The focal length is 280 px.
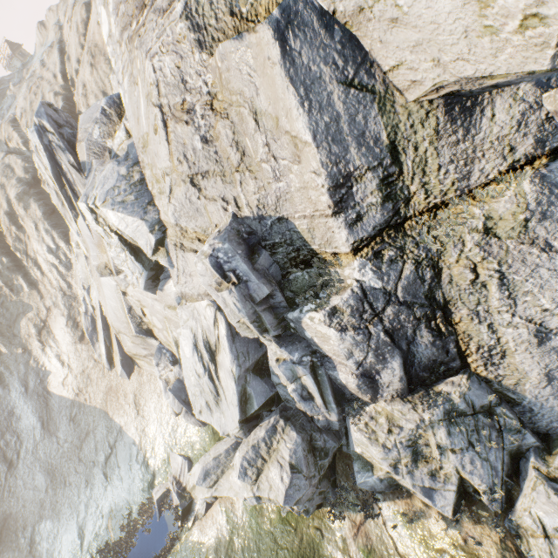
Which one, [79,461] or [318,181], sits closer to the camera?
[318,181]

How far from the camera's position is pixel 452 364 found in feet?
26.0

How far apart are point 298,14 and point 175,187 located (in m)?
6.28

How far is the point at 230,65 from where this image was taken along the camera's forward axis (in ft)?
22.4

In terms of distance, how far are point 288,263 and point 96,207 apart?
9463mm

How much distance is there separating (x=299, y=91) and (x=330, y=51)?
0.91 meters

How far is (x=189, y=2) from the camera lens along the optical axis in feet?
23.0

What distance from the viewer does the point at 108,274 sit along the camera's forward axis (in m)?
16.9

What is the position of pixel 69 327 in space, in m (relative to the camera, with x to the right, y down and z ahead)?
(-17.98, 4.15, 23.92)

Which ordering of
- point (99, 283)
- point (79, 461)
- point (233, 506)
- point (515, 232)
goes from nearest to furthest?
point (515, 232) → point (233, 506) → point (99, 283) → point (79, 461)

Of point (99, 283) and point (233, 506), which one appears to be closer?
point (233, 506)

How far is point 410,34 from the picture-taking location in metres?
4.71

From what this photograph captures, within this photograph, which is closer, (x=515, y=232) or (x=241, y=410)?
(x=515, y=232)

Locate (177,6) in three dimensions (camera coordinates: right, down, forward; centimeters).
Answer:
(-263, -705, 722)

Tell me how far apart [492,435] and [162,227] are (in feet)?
42.5

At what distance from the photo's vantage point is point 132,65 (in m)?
9.73

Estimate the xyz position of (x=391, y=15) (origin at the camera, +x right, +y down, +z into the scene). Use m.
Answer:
(1.90, -4.44, 4.70)

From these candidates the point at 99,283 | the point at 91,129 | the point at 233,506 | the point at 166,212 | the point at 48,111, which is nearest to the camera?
the point at 166,212

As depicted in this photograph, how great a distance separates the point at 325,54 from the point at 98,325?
23225 millimetres

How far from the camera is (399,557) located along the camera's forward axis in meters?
8.16

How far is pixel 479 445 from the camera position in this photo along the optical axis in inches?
296

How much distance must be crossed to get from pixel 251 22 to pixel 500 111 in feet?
19.1

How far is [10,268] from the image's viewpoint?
26969 millimetres
